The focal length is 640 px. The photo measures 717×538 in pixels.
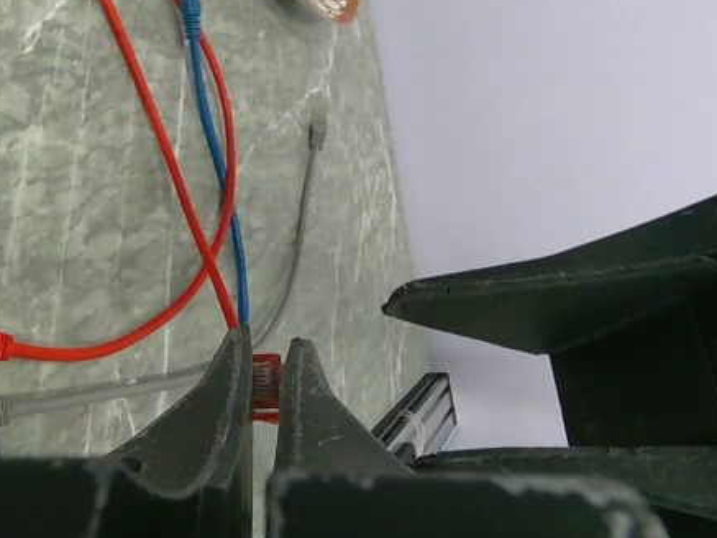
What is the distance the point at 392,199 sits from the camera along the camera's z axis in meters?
0.758

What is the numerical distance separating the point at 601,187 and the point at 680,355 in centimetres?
59.2

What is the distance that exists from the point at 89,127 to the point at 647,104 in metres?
0.614

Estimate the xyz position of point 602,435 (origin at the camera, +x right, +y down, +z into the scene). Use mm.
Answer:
(77, 53, 210)

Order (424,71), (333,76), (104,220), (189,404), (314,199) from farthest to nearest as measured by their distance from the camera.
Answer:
(424,71)
(333,76)
(314,199)
(104,220)
(189,404)

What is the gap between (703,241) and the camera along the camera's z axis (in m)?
0.180

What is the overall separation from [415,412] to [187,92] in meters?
0.455

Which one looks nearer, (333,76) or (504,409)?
(333,76)

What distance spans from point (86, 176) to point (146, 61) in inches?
3.71

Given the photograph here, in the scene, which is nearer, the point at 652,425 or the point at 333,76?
the point at 652,425

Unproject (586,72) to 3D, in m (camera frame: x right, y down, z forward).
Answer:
(0.253, -0.219, 0.739)

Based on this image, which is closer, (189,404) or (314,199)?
(189,404)

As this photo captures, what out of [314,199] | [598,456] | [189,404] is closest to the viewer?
[189,404]

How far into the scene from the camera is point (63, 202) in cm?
29.5

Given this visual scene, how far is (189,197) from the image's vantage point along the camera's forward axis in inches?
14.87

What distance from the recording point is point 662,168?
0.726m

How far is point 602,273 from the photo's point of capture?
0.180 metres

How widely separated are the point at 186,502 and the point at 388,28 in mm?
830

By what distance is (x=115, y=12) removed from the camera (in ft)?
1.124

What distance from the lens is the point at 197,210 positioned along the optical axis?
1.296 feet

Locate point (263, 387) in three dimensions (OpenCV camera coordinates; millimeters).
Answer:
(-17, 21, 110)

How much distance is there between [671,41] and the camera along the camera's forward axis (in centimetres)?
70.6

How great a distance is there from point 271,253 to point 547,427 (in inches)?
20.01
